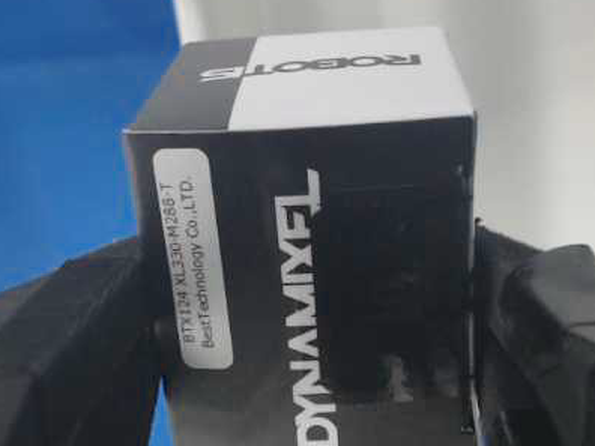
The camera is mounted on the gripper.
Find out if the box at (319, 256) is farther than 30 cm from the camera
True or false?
false
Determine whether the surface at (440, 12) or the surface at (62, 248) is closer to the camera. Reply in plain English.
From the camera's viewpoint, the closer of the surface at (440, 12) and the surface at (62, 248) is the surface at (440, 12).
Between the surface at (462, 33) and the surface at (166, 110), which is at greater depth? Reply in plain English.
Of the two, the surface at (462, 33) and the surface at (166, 110), the farther is the surface at (462, 33).
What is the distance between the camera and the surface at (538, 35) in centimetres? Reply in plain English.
Seen from the camera, the surface at (538, 35) lies at a depth of 35.2 cm.
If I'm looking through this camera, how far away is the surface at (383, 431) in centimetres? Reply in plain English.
The distance from the camera to the surface at (383, 431) is 15.1 cm.
